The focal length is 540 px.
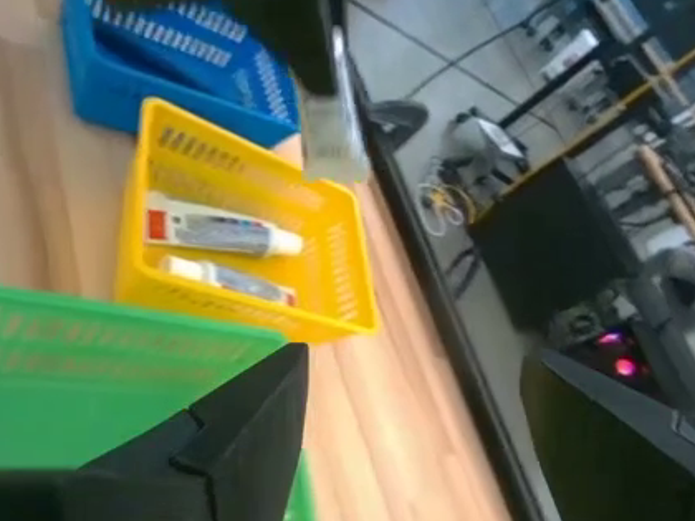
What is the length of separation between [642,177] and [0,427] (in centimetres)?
290.8

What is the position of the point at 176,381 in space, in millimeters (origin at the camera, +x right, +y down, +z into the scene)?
(-86, 61, 276)

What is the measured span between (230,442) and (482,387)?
41.1 cm

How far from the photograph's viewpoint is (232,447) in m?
0.065

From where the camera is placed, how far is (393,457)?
1.188 feet

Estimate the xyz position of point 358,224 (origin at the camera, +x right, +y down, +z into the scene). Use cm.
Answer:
(0.8, -2.5, 37.2)

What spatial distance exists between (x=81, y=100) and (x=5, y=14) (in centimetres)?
7.5

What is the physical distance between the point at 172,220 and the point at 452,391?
10.39 inches

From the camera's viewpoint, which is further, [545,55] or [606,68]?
[545,55]

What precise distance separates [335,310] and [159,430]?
28.6cm

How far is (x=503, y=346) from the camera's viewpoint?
7.436ft

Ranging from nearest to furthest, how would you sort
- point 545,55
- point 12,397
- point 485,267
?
point 12,397, point 485,267, point 545,55

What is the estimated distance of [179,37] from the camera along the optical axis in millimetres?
407

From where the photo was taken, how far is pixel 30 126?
0.996 ft

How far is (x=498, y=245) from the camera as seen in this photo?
247.0cm

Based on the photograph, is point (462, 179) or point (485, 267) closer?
point (485, 267)

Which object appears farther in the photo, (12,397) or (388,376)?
(388,376)

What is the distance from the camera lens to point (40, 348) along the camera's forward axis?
0.223m

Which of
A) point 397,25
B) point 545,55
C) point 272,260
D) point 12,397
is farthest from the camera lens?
point 545,55

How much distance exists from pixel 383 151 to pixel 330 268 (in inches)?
8.31

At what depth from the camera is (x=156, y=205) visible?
32.6cm

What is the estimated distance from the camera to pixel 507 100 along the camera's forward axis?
4.175 m

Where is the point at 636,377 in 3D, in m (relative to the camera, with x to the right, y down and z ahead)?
(1.167, 0.474, 2.087)
